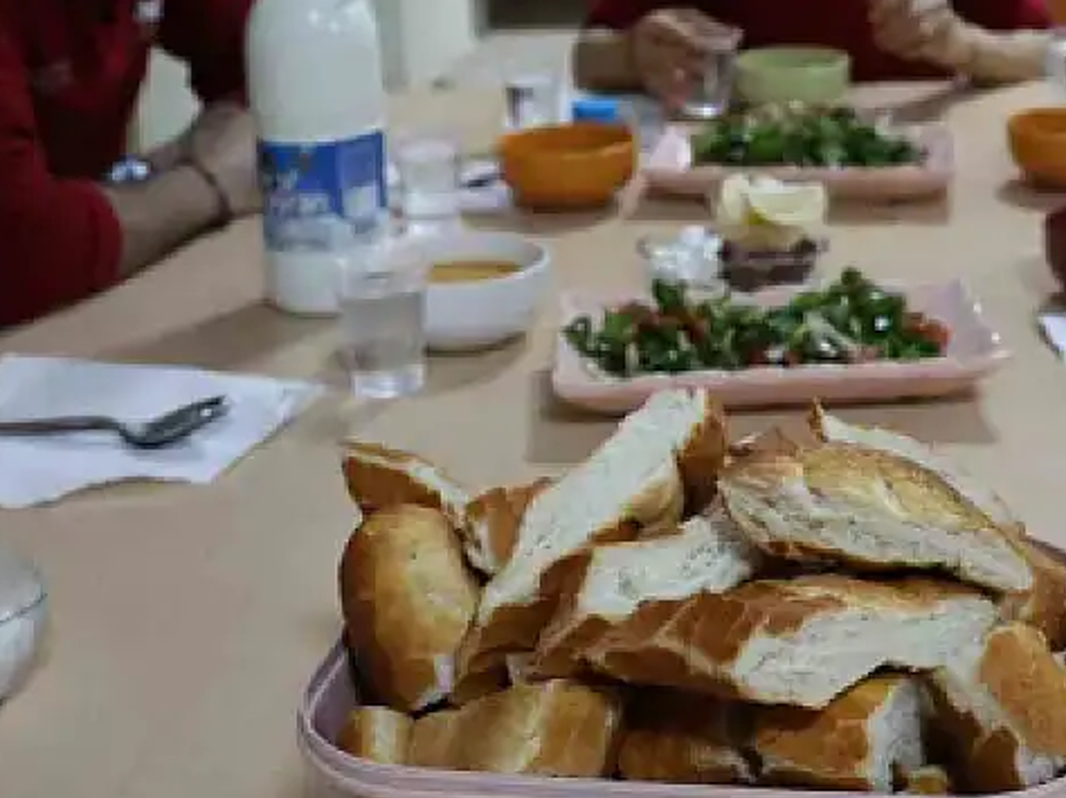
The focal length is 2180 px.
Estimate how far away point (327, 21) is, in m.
1.54
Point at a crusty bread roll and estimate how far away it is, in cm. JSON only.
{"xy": [792, 635], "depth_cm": 87.8}
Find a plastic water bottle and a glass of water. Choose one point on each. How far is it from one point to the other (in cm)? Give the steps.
Plastic water bottle: pixel (315, 118), depth ≈ 154.1 cm
Glass of water: pixel (383, 318), depth ≈ 141.2 cm
Difference in the image plane ≈ 14.9 cm
Depth difference = 154.1 − 141.2 = 12.9 cm
Straight-line distance = √(difference in the image plane² + depth difference²) = √(14.9² + 12.9²) = 19.7 cm
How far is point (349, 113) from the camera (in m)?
1.55
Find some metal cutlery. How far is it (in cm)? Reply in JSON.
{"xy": [127, 430], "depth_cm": 132.2}
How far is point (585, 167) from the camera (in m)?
1.83
